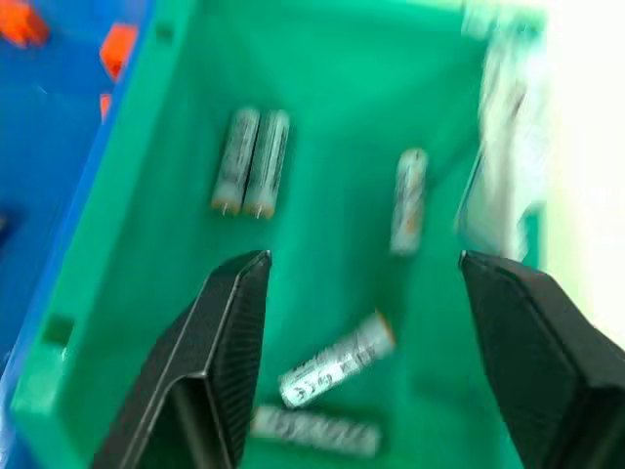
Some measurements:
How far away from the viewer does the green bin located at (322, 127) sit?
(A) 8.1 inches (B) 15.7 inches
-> A
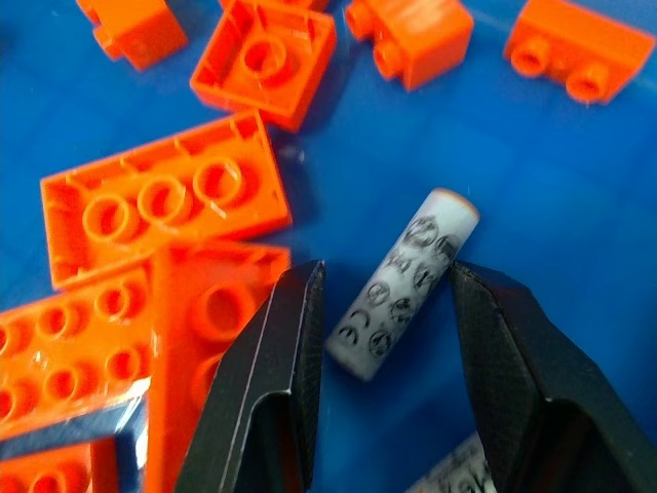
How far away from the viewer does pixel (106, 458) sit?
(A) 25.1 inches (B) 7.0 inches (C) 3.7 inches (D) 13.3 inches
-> C
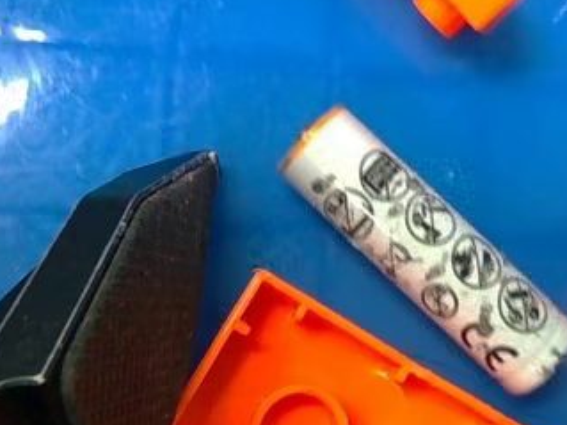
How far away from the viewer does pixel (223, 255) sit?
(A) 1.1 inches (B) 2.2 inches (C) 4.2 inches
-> C
